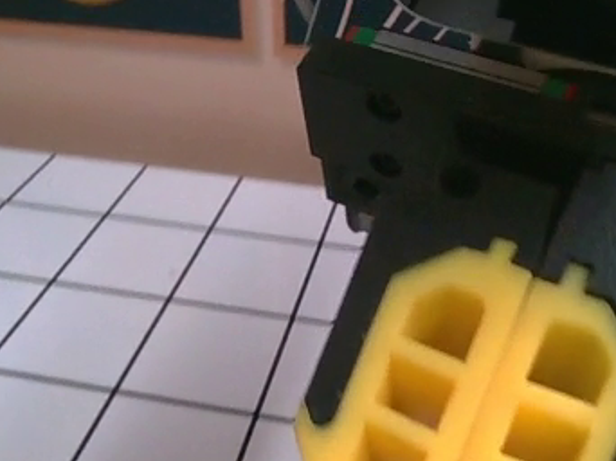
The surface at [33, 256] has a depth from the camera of 24.0 in.
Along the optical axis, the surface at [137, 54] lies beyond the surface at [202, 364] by 9.8 in.
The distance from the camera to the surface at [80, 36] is 29.7 in.
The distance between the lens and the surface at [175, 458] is 17.1 in.
